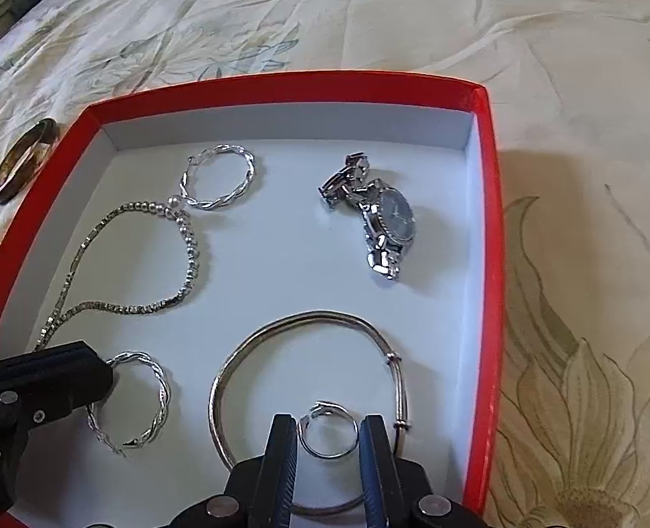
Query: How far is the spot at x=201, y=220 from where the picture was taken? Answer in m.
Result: ~0.181m.
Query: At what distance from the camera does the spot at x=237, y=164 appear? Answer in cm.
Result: ~19.6cm.
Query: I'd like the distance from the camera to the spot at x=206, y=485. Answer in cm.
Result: ~12.2cm.
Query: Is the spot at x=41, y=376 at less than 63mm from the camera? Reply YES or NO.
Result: NO.
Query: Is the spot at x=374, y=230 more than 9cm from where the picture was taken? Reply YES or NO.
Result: YES.
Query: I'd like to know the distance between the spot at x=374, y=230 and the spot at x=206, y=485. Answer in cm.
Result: ~11.1cm.
